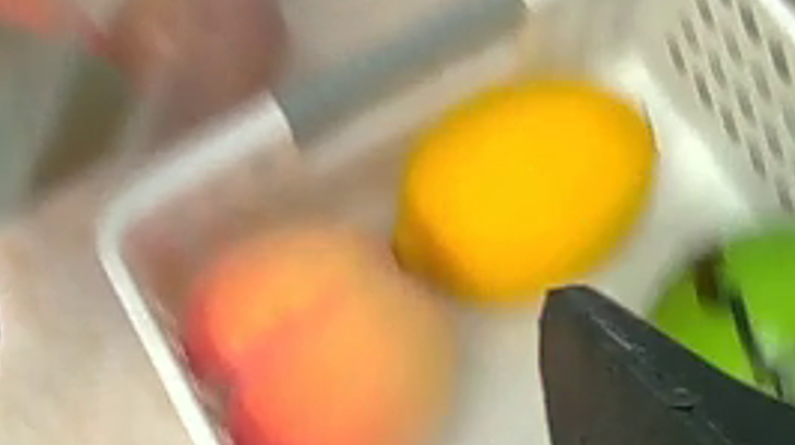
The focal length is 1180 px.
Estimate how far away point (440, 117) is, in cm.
36.2
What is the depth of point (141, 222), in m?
0.33
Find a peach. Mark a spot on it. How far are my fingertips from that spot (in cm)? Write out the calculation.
Where the fingertips would meet: pixel (269, 297), depth ≈ 14.9 cm
Peach: pixel (330, 353), depth ≈ 31.6 cm
Ahead = object depth − fingertip depth = 31.6 − 14.9 = 16.7 cm
Right of the fingertips ≈ 1.2 cm
Down from the fingertips ≈ 3.8 cm
Total distance = √(ahead² + right² + down²) = √(16.7² + 1.2² + 3.8²) = 17.2 cm
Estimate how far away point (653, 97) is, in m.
0.42
